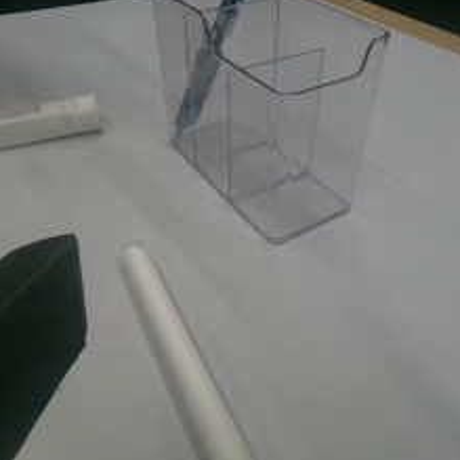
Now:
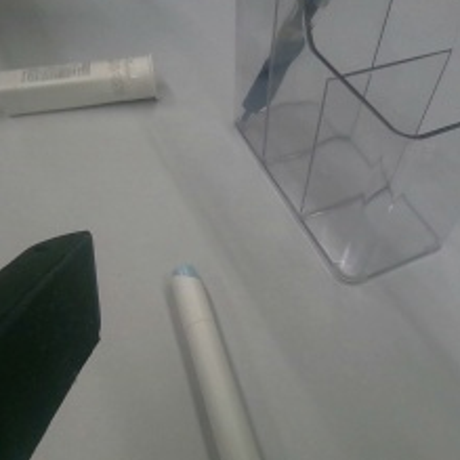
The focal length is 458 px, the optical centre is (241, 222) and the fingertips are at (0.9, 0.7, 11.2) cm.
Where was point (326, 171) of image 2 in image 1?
[250, 167]
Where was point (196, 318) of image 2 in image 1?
[145, 277]
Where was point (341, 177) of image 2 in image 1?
[263, 170]
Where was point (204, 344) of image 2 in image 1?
[154, 295]
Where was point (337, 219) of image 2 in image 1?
[260, 198]
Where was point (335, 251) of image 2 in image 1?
[261, 221]
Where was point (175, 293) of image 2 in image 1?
[127, 263]
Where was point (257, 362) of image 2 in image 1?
[203, 309]
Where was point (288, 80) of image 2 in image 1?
[210, 104]
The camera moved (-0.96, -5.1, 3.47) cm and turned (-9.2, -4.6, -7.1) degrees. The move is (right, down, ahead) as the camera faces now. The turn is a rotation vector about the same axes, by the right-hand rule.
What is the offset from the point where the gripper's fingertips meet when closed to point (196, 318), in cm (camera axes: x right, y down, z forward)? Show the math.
Match in image 1: (145, 277)
Lens distortion: small
Without the rotation = (145, 277) rotated by (9.2, 4.6, 7.1) degrees = (182, 193)
Disparity in y = 193 - 318 = -125 px
Pixels from centre = 193 - 222 = -29 px
Depth = (focal length · move down - pixels from centre · move ahead) / disparity = (458 · (-5.1) - (-29) · 3.47) / (-125) = (-2335.8 - (-100.63)) / (-125) = -2235.17 / (-125) = 17.9 cm
Right of the camera = (x - centre x) · depth / focal length = (196 - 241) · 17.9 / 458 = -1.8 cm
Down from the camera = (y - centre y) · depth / focal length = (318 - 222) · 17.9 / 458 = 3.8 cm
Offset = (right, down, depth) - fingertips = (-1.8, 3.8, 17.9) - (0.9, 0.7, 11.2) = (-2.7, 3.1, 6.7) cm
Between the fingers? no
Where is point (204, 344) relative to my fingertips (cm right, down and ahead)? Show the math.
Match in image 1: (154, 295)
Lens distortion: small
Without the rotation = (154, 295) rotated by (9.2, 4.6, 7.1) degrees = (189, 212)
Disparity in y = 212 - 344 = -132 px
Pixels from centre = 212 - 222 = -10 px
Depth = (focal length · move down - pixels from centre · move ahead) / disparity = (458 · (-5.1) - (-10) · 3.47) / (-132) = (-2335.8 - (-34.7)) / (-132) = -2301.1 / (-132) = 17.4 cm
Right of the camera = (x - centre x) · depth / focal length = (204 - 241) · 17.4 / 458 = -1.4 cm
Down from the camera = (y - centre y) · depth / focal length = (344 - 222) · 17.4 / 458 = 4.6 cm
Offset = (right, down, depth) - fingertips = (-1.4, 4.6, 17.4) - (0.9, 0.7, 11.2) = (-2.3, 3.9, 6.2) cm
Between the fingers? no
